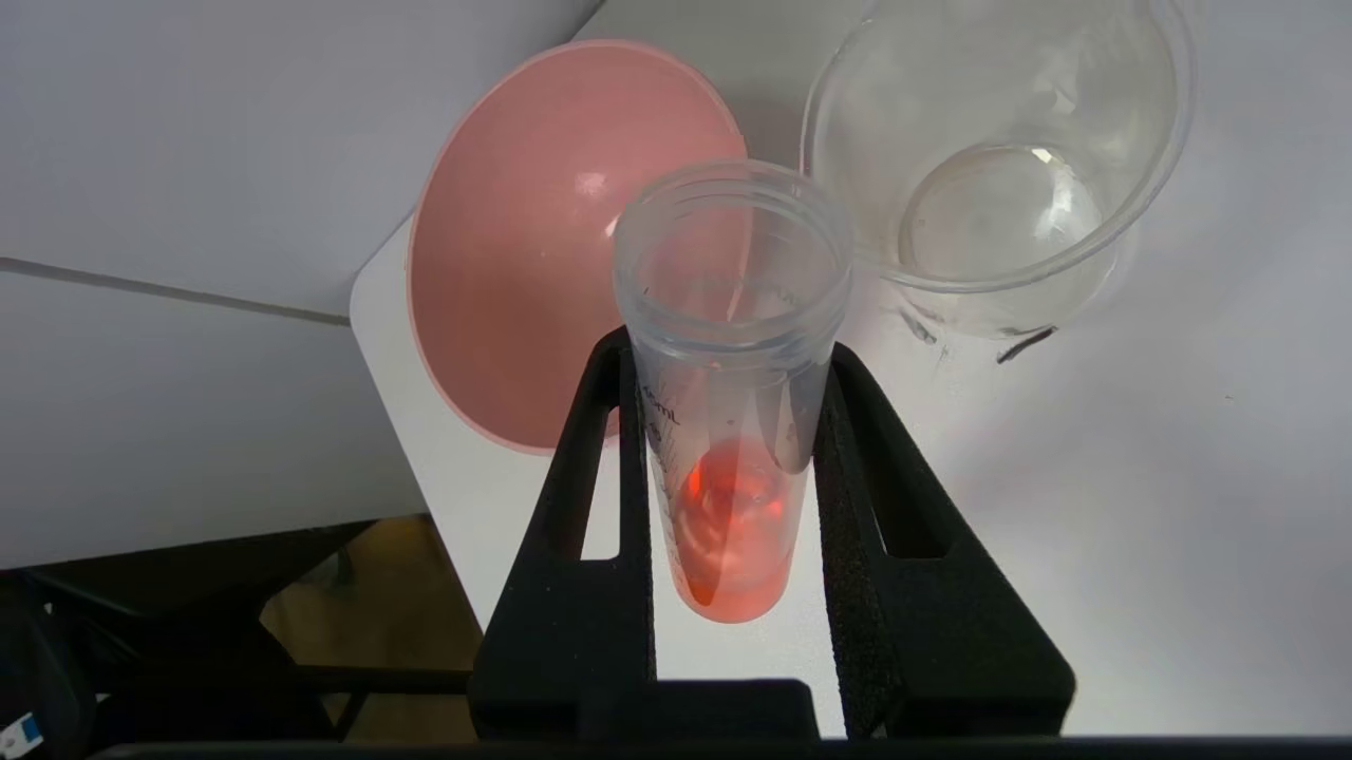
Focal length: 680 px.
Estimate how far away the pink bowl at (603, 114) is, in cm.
24.9
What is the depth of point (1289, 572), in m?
0.203
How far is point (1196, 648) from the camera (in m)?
0.212
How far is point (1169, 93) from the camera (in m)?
0.140
